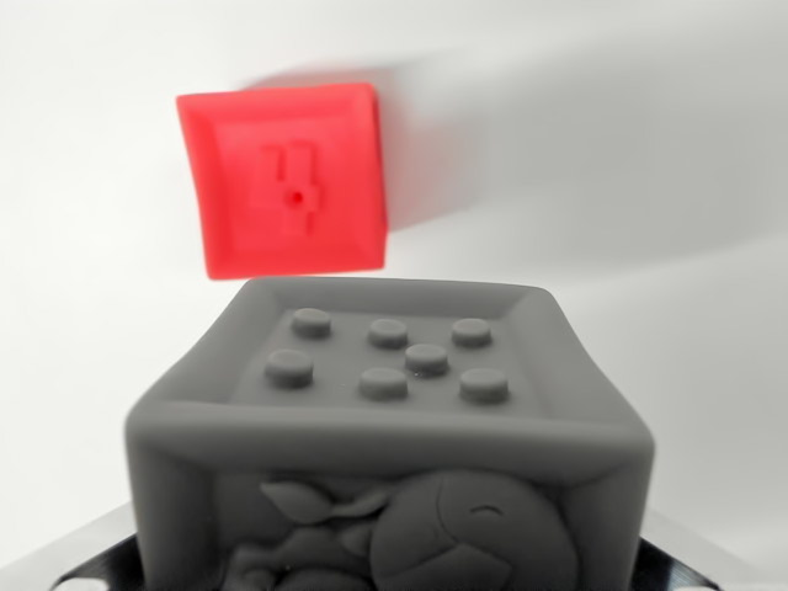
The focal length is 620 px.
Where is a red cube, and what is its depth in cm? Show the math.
Pixel: (286, 159)
Edges: (196, 188), (380, 173)
Apparent span = sqrt((380 - 196)**2 + (188 - 173)**2) = 185 px
Real span ~ 5.5 cm
Depth = focal length * real span / apparent span = 620 * 5.5 / 185 = 18.4 cm
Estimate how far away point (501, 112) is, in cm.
22.5
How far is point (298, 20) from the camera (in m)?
0.216
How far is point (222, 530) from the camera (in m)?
0.073
